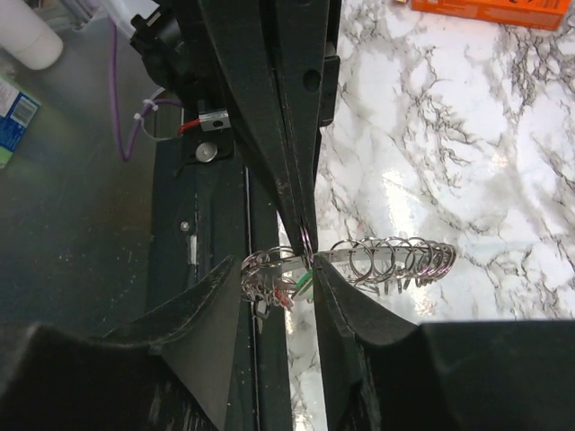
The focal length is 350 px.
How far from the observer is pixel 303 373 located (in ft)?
1.121

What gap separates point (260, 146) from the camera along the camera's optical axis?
6.11 inches

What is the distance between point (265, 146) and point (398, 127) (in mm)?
304

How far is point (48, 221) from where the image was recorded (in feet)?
1.592

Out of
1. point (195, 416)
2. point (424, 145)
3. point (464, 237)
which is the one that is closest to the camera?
point (195, 416)

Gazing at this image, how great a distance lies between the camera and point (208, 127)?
46.0 centimetres

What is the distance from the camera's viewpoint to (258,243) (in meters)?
0.404

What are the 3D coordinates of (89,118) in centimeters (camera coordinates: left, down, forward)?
(31.0, -15.4, 54.1)

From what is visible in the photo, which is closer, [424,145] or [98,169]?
[424,145]

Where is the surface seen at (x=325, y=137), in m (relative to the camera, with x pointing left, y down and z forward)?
(-0.044, -0.097, 0.432)

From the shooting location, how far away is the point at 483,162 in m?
0.376

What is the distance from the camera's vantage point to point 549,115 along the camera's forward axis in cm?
37.8

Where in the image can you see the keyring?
(395, 260)

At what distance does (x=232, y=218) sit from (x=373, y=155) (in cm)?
18.1

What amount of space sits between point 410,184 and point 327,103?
21.7 centimetres

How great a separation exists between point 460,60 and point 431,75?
40 millimetres

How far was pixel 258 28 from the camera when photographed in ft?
0.437

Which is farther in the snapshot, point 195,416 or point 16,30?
point 16,30

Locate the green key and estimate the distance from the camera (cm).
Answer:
(305, 285), 18.8 cm
